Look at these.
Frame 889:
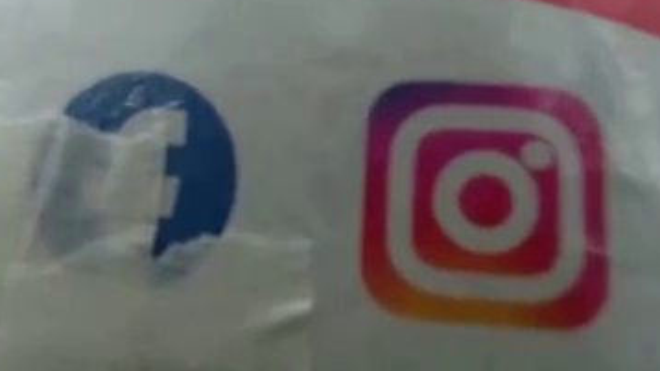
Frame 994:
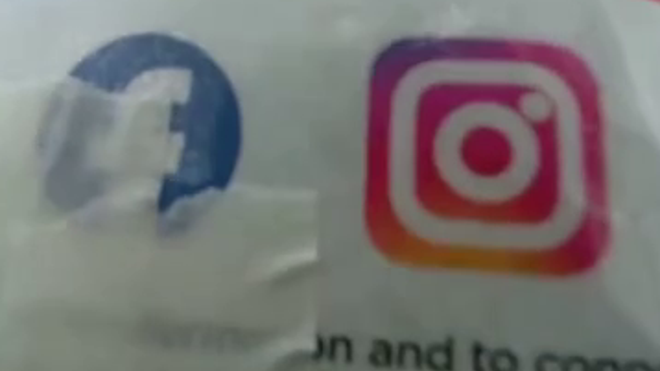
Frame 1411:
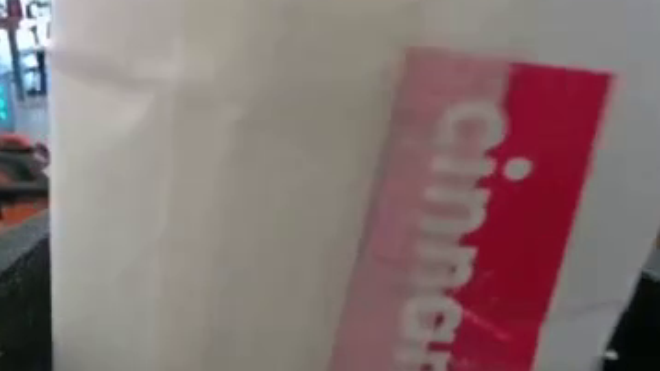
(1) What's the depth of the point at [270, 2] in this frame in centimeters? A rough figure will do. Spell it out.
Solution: Five centimetres.
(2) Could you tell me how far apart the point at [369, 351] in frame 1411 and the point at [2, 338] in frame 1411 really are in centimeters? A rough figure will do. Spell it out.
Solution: Five centimetres.
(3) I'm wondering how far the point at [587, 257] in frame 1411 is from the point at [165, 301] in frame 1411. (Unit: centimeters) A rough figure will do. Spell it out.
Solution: Four centimetres.
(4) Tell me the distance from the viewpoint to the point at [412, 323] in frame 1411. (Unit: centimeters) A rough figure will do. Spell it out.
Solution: Six centimetres.
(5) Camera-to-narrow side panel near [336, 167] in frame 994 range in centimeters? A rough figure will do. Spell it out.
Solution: Five centimetres.
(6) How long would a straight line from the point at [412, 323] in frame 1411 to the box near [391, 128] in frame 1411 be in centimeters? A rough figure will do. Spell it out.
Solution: Two centimetres.
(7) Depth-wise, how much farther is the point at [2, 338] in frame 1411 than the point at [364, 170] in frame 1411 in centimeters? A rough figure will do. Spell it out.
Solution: Two centimetres.
